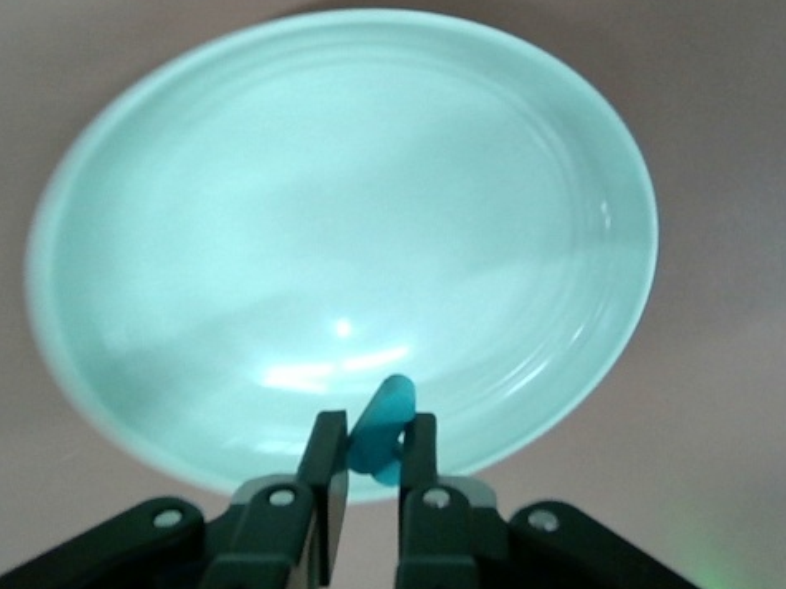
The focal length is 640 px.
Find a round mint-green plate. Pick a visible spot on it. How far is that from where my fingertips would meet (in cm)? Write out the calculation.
Where the fingertips would meet: pixel (378, 452), depth: about 16.4 cm
Round mint-green plate: pixel (338, 201), depth: about 20.9 cm
Ahead = object depth - fingertip depth = 20.9 - 16.4 = 4.5 cm
Right of the fingertips: about -1.6 cm
Down from the fingertips: about -6.6 cm
Straight-line distance = sqrt(ahead^2 + right^2 + down^2) = sqrt(4.5^2 + (-1.6)^2 + (-6.6)^2) = 8.1 cm
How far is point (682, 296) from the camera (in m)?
0.264
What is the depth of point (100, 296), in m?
0.206
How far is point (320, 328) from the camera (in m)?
0.237
